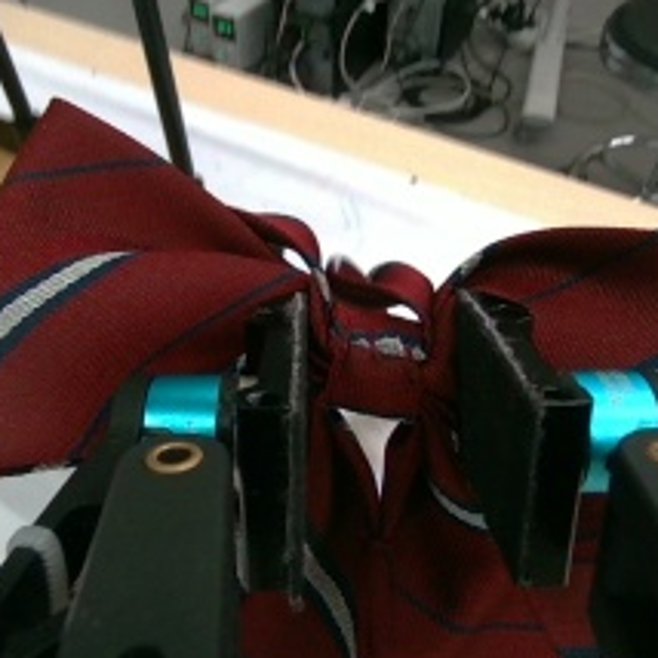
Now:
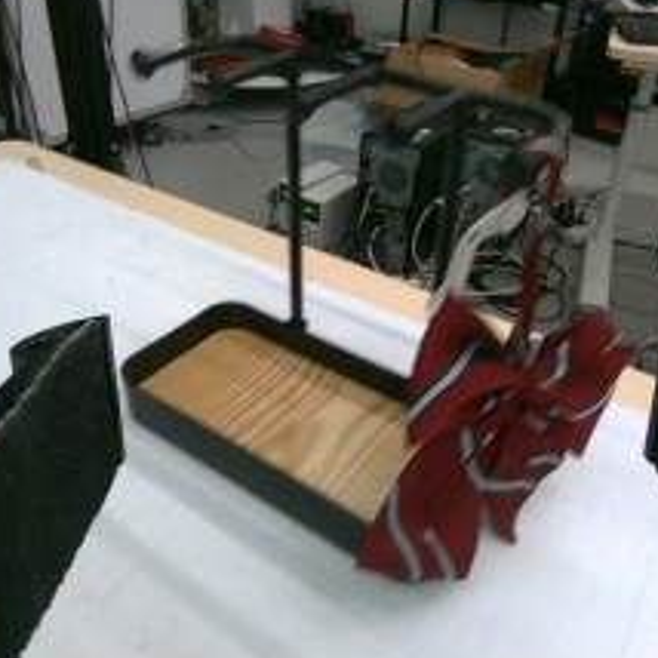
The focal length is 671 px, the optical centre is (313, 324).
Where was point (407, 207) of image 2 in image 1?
[330, 15]
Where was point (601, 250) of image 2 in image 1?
[550, 54]
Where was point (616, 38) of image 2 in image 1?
out of view
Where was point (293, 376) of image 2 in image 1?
hidden
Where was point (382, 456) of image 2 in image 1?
hidden
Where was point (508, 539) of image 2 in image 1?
hidden
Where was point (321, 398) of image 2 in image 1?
hidden
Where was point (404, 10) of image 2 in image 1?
out of view
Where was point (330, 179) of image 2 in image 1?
out of view
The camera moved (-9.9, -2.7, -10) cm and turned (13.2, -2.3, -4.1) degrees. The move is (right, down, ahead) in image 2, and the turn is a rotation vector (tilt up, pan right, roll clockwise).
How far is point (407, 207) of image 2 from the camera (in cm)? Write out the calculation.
Same point in image 1: (330, 15)
Lens distortion: small
Corrected for the turn = (330, 15) rotated by (-13.2, 2.3, 4.1) degrees = (370, 189)
Shift in x = 370 − 407 = -37 px
Pixels from centre = 370 − 313 = 57 px
Depth = (focal length × move right − pixels from centre × move ahead) ÷ shift = (671 × (-9.9) − 57 × (-10)) ÷ (-37) = (-6642.9 − (-570)) ÷ (-37) = -6072.9 ÷ (-37) = 164.1 cm
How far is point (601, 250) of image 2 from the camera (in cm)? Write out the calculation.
Same point in image 1: (550, 54)
Lens distortion: small
Corrected for the turn = (550, 54) rotated by (-13.2, 2.3, 4.1) degrees = (578, 236)
Shift in x = 578 − 601 = -23 px
Pixels from centre = 578 − 313 = 265 px
Depth = (focal length × move right − pixels from centre × move ahead) ÷ shift = (671 × (-9.9) − 265 × (-10)) ÷ (-23) = (-6642.9 − (-2650)) ÷ (-23) = -3992.9 ÷ (-23) = 173.6 cm
